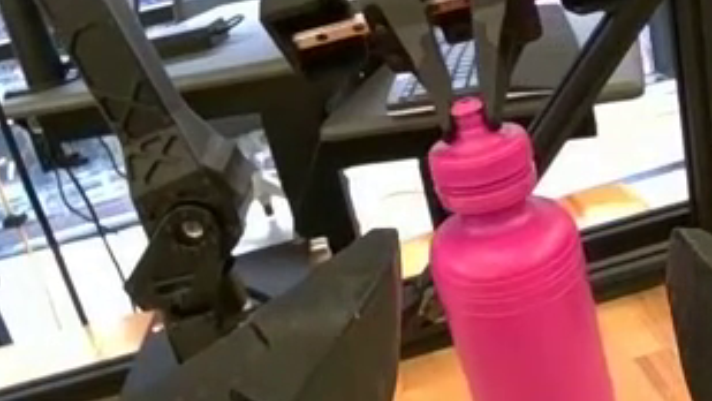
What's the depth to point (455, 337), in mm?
375 mm.

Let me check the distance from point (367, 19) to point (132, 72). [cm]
14.6 cm.

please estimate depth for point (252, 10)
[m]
1.088 m.

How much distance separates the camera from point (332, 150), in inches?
30.6 in.

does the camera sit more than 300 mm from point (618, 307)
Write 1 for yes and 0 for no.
1

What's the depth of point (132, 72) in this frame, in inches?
17.3 in.

